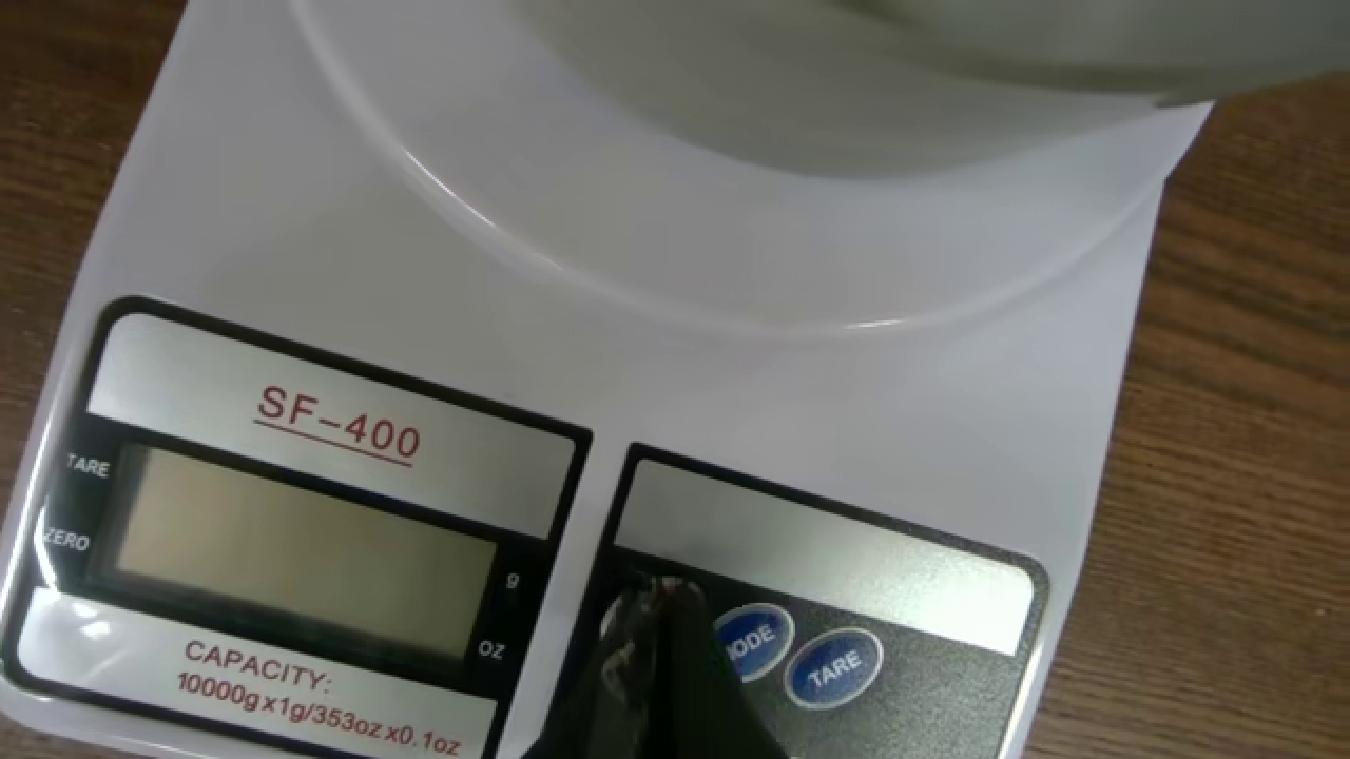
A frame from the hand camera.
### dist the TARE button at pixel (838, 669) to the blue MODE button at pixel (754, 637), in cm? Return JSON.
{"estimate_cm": 1.4}

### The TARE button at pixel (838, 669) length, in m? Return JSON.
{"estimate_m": 0.016}

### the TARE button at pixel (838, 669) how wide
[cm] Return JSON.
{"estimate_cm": 1.1}

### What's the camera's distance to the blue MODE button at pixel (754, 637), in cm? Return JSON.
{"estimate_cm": 10.3}

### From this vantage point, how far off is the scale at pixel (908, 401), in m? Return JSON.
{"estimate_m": 0.105}

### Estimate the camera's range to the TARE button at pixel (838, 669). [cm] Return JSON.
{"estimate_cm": 10.4}

